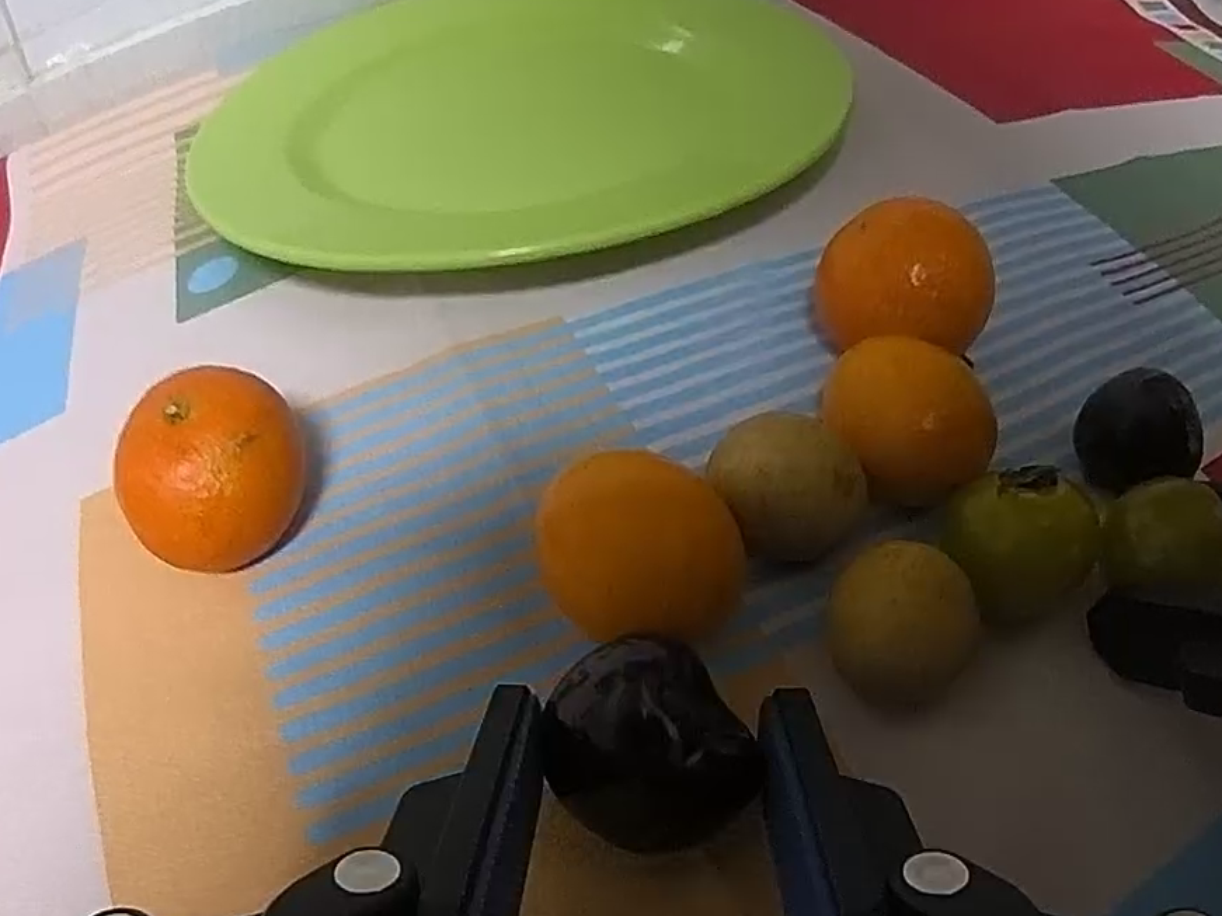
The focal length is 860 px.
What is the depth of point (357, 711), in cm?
13.8
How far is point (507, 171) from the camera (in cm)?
23.5
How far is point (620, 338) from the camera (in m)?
0.19
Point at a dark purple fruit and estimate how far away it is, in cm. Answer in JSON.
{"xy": [647, 758], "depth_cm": 10.3}
